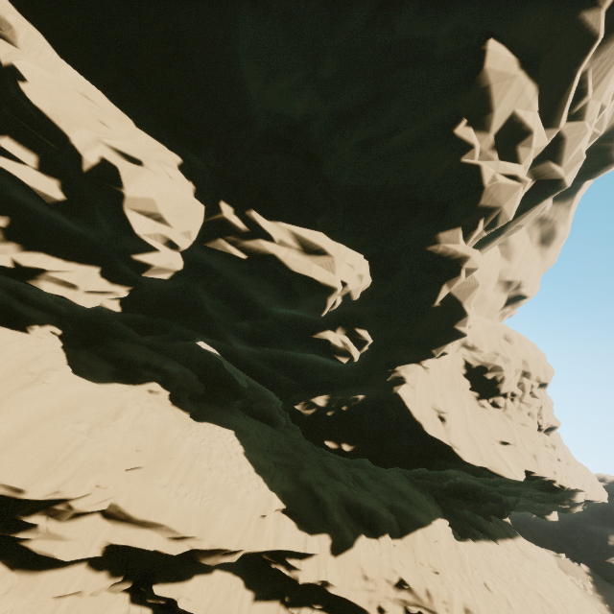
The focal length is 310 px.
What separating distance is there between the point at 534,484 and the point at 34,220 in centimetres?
2885

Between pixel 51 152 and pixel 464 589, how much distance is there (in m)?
23.2

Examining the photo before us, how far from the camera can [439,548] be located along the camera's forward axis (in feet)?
51.8

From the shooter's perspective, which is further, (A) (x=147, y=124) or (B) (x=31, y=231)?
(A) (x=147, y=124)

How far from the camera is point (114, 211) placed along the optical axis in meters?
9.73

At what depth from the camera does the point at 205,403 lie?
18422mm

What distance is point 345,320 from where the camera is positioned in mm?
15664

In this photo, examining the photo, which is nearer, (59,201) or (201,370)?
(59,201)

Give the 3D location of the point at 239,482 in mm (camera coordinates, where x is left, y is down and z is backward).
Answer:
(2881, 7459, -13078)

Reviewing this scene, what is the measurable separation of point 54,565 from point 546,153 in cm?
2556

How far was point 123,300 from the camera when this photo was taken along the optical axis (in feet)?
40.6

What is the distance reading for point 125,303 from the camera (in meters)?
12.4

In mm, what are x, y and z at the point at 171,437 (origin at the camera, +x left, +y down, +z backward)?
(5372, 5182, -12148)

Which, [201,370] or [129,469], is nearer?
[129,469]

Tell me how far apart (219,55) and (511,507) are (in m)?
36.6

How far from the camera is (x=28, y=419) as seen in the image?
8852mm

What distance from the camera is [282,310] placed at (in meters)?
15.8

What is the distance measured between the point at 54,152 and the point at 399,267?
45.5 ft

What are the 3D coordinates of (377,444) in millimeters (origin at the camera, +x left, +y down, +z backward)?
(-3287, 6418, -14312)

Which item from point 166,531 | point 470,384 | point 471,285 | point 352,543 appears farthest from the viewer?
point 470,384

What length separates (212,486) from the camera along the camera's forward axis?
12.0 metres

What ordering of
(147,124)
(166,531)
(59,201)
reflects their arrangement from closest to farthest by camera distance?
(59,201), (166,531), (147,124)

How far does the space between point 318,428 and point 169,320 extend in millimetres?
9251
